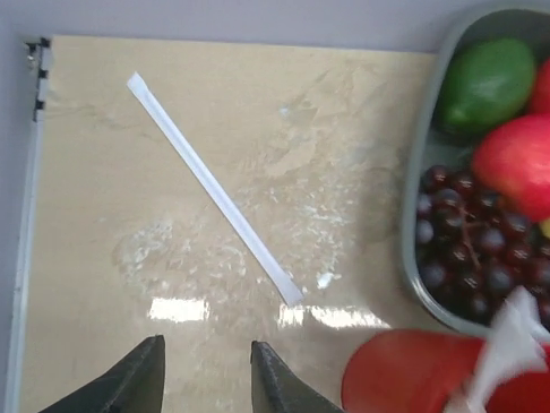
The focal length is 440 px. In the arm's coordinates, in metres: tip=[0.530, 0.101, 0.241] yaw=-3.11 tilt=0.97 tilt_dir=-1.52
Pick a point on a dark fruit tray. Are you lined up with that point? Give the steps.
Dark fruit tray: at (547, 26)
Spot straight below the gripper: (223, 337)
Offset right in the image ≈ 0.242 m
Offset up in the image ≈ 0.232 m
Image right, in the arm's axes = (cos(yaw), sin(yaw)) = (cos(-3.11), sin(-3.11)) = (-1.000, -0.032)
Image up, in the arm's axes = (-sin(yaw), cos(yaw)) = (0.032, -1.000)
Move = offset right × image right + offset up × image up = 0.242 × (-1.000, -0.032) + 0.232 × (0.032, -1.000) = (-0.235, -0.240) m
Goal = tip + move = (0.530, 0.101) + (-0.235, -0.240) = (0.295, -0.139) m
Length of the move = √((-0.235)² + (-0.240)²) = 0.336 m
Lined up (within 0.02 m)? 0.336 ≥ 0.02, so no
